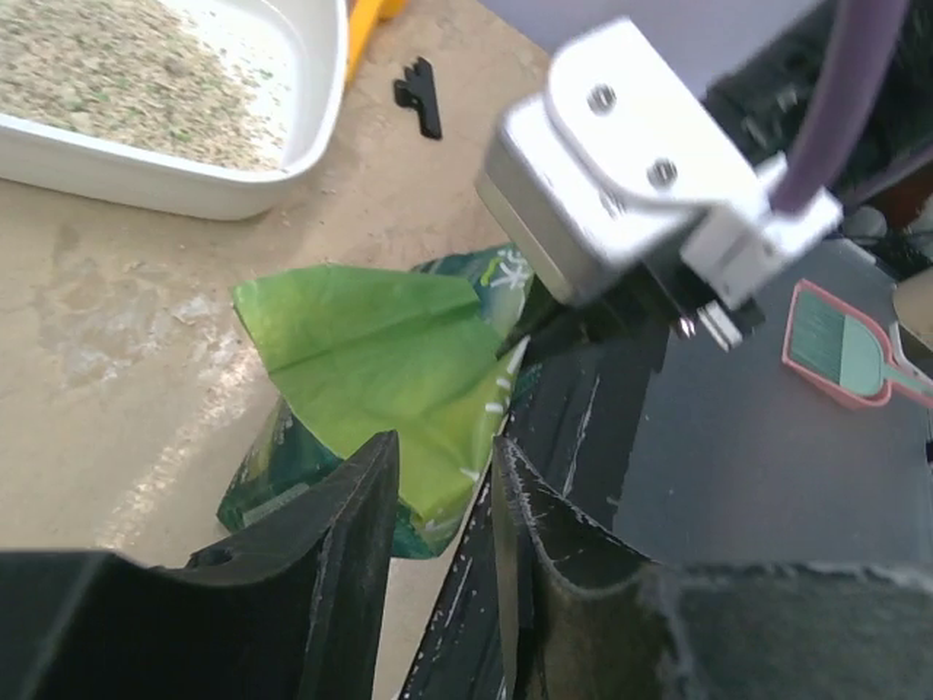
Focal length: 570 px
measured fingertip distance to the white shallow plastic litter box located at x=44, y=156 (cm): 33.7
